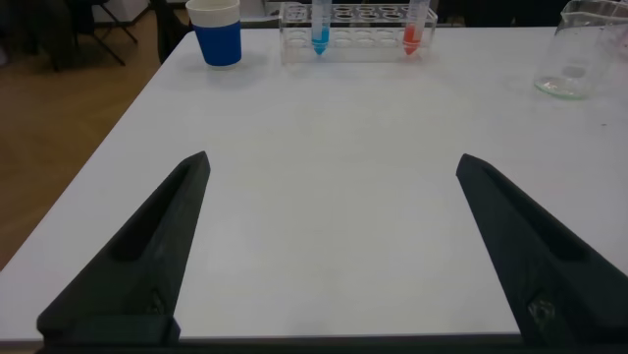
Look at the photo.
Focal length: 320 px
How far does point [338, 51] lie from the point of view of this shot (inches)? Just the number. 20.8
Which is closer to the camera if you compare point [565, 92] and point [531, 34]? point [565, 92]
Depth to point [26, 81], please. Use inches. Just the number. 78.9
closer one? point [79, 28] / point [115, 197] point [115, 197]
If I'm looking through this camera, how far away is point [295, 297] (inches)? Just the number. 9.2
